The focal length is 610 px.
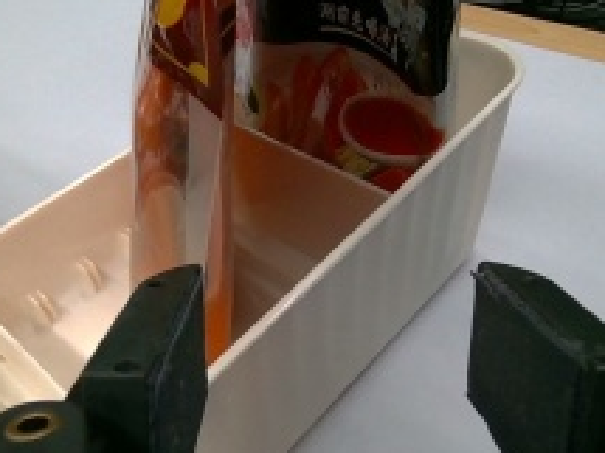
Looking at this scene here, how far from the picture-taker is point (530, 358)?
0.083 m

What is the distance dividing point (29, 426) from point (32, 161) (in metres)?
0.340

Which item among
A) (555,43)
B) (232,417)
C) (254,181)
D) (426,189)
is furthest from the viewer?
(555,43)

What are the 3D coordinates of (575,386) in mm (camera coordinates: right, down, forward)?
(33, 19, 72)

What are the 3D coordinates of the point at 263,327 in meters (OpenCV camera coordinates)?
(-0.010, 0.025, 0.150)

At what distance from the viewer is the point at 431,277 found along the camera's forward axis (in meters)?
0.242

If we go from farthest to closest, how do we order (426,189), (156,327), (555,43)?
(555,43), (426,189), (156,327)

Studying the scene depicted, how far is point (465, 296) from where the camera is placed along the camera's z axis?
0.266 metres

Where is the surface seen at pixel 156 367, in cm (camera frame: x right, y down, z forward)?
(-1.7, 1.6, 6.9)

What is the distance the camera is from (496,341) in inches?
3.65

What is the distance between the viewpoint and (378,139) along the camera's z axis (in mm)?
222

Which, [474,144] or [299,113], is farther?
[299,113]

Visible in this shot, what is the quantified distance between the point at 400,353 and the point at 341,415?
37mm

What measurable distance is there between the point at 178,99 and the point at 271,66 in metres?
0.158

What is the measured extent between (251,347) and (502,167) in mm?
222

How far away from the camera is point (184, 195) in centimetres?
11.8

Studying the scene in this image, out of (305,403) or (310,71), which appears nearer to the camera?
(305,403)

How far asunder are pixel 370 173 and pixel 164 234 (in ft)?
0.382

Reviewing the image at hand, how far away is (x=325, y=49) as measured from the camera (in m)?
0.233

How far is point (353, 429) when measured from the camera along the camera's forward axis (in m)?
0.224

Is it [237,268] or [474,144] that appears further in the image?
[237,268]

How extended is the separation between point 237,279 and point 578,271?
15.1 centimetres

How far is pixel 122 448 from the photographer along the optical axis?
67 mm
